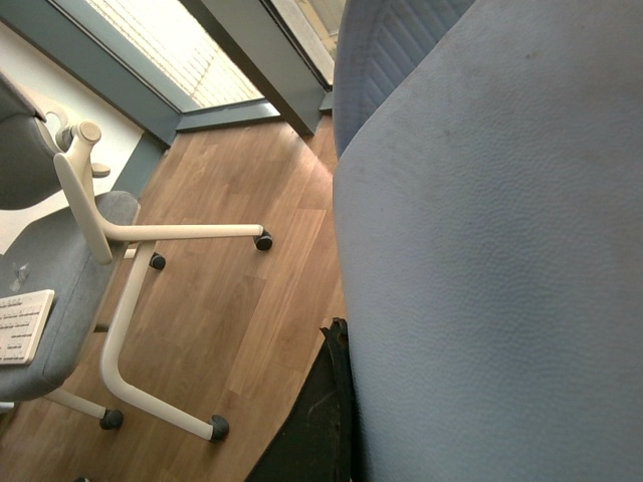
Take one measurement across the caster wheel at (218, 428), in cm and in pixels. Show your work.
Physical size ≈ 5.3 cm
Endpoints: (217, 414), (220, 440)
Size in pixels = √((220 − 217)² + (440 − 414)²) = 26 px
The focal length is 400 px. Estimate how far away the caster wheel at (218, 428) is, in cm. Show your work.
Depth = focal length × physical size / size in pixels = 400 × 5.3 / 26 = 81.5 cm
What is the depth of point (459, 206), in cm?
6.8
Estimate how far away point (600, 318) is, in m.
0.06
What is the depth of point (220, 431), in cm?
85.1
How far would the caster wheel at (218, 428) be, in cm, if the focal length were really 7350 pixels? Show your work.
Depth = focal length × physical size / size in pixels = 7350 × 5.3 / 26 = 1498.3 cm
